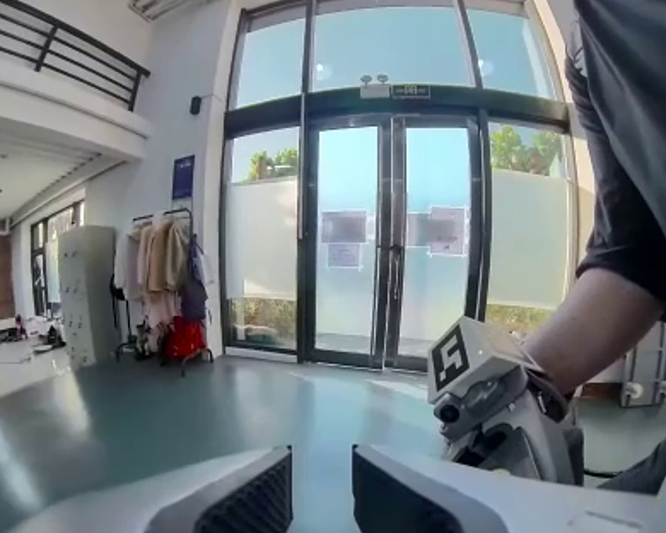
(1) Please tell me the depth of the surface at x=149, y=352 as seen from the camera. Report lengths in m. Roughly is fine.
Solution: The depth is 2.23 m.
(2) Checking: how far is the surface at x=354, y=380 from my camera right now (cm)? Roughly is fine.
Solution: 213 cm, roughly.
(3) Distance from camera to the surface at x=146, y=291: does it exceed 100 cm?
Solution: yep
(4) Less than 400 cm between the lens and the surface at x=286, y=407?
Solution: yep
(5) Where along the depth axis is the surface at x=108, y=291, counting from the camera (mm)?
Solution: Maybe 2538 mm.
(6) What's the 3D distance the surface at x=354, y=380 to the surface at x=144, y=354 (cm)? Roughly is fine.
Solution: It's about 222 cm.
